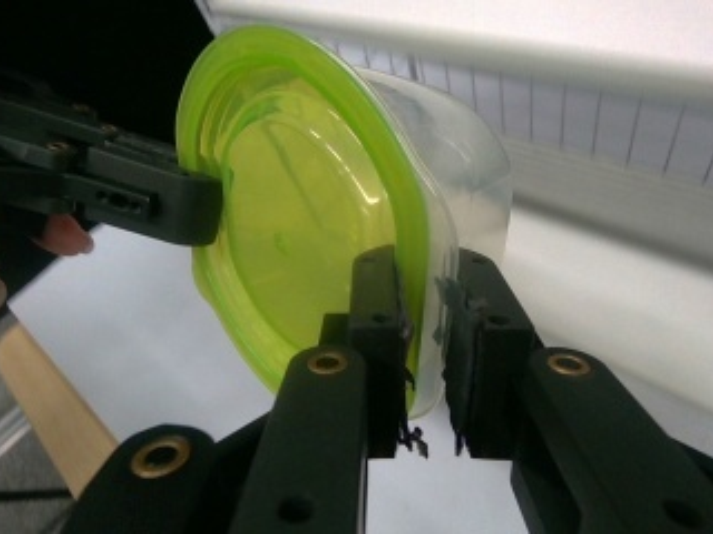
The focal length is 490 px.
Could you check if the surface at x=473, y=352 is closer to the camera than 3.3 centimetres? Answer yes or no.
Answer:
No.
I want to know how far the container located at x=324, y=201 is from the camera. If it isn't there, say "None".
Answer:
12.5 centimetres.
what's the real distance the surface at x=500, y=397 to the surface at x=408, y=159
Answer:
4.9 centimetres.
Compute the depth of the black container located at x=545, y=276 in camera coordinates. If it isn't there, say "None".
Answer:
None
